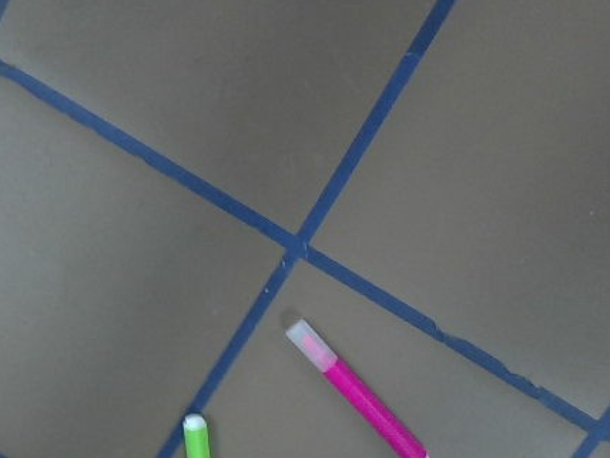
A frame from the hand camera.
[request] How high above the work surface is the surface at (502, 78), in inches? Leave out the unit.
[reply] 0.0
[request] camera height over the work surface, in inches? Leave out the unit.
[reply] 17.1
